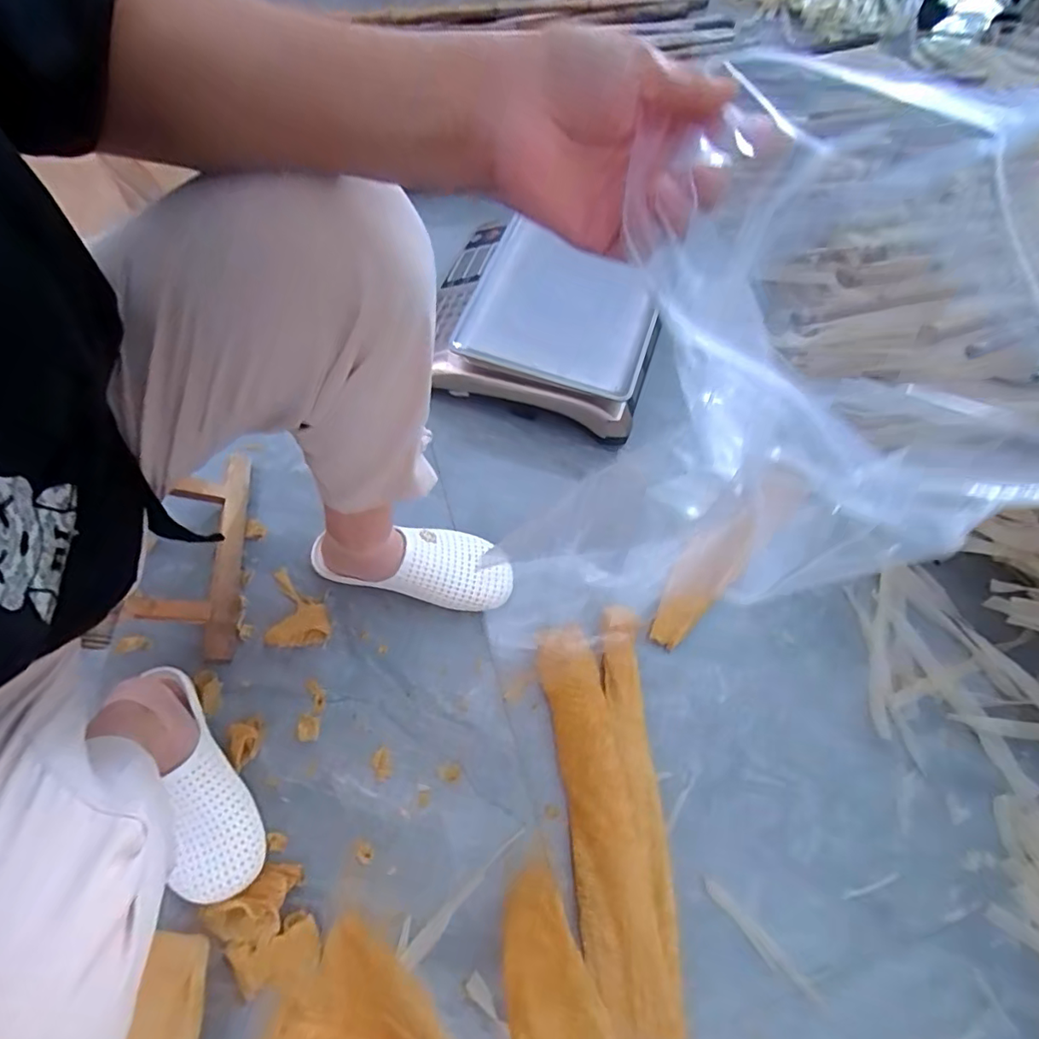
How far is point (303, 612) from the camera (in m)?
0.643
